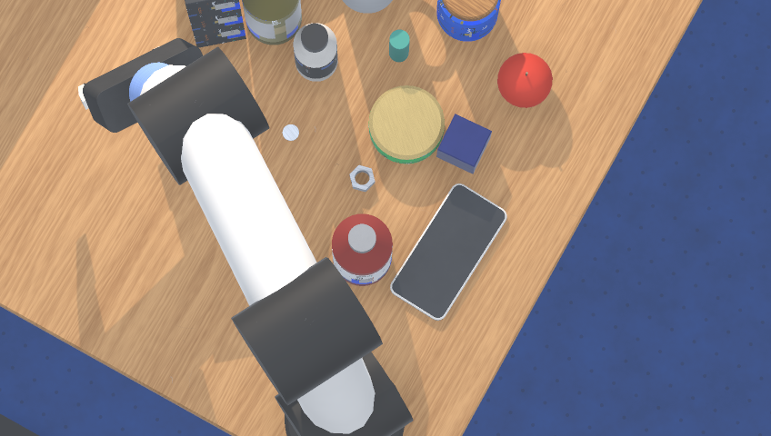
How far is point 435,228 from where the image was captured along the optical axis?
3048 mm

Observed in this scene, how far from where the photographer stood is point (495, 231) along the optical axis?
3.048 meters

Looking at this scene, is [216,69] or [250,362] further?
[250,362]

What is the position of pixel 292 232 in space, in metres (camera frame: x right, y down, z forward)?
(-0.092, 0.015, 2.666)

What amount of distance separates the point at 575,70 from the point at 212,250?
0.460 meters

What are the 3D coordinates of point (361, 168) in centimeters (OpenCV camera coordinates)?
(-2.7, -5.6, 305.3)

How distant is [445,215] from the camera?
3050 millimetres

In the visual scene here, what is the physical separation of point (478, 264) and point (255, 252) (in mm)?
466

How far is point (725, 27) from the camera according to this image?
3791mm

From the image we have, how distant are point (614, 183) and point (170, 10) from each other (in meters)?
0.887

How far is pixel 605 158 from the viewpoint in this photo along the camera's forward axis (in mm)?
3071

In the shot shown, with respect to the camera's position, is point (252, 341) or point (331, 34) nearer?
point (252, 341)

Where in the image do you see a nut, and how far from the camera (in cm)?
[365,171], 305.3 cm

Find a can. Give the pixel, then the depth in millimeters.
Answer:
(406, 124), 3039 millimeters

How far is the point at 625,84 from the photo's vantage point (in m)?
3.085

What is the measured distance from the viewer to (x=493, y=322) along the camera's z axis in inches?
119.66

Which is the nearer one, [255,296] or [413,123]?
[255,296]

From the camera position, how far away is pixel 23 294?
119.71 inches

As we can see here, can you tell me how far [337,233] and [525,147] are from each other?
26.2cm
